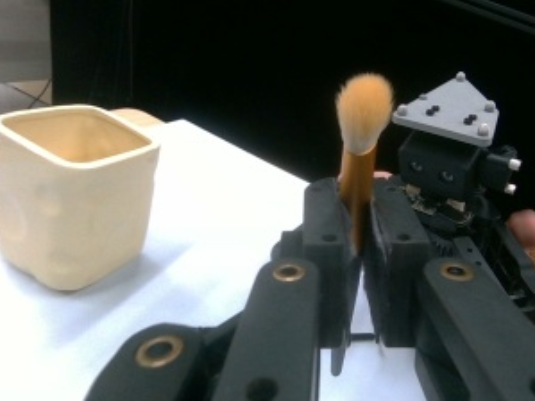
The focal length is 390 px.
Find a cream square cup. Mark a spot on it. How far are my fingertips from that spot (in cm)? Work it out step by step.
Where the fingertips would meet: pixel (346, 212), depth ≈ 11.4 cm
Cream square cup: pixel (74, 199), depth ≈ 24.1 cm
Ahead = object depth - fingertip depth = 24.1 - 11.4 = 12.7 cm
Right of the fingertips ≈ -15.9 cm
Down from the fingertips ≈ 0.1 cm
Distance = √(ahead² + right² + down²) = √(12.7² + (-15.9)² + 0.1²) = 20.3 cm
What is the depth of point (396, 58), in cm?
104.0
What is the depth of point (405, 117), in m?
0.217
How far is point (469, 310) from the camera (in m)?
0.062
